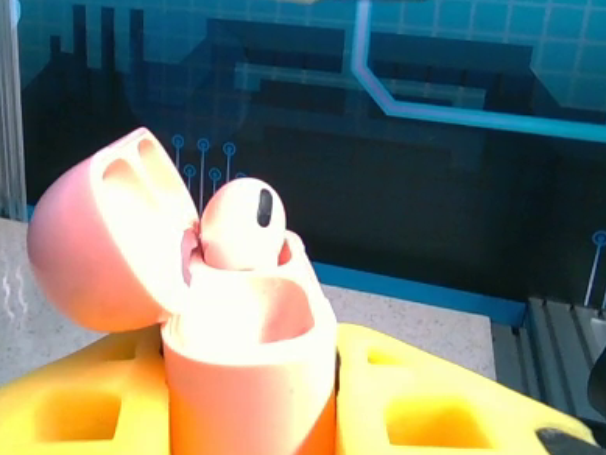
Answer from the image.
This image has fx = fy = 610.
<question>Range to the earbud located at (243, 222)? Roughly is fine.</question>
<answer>0.10 m</answer>
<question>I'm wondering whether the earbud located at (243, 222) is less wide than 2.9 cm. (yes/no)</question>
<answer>Yes</answer>
